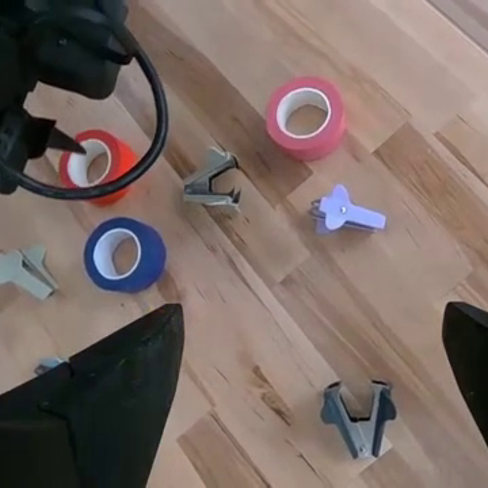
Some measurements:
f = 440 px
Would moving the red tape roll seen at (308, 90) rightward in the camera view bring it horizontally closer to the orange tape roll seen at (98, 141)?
no
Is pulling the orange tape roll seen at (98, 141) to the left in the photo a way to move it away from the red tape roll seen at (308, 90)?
yes
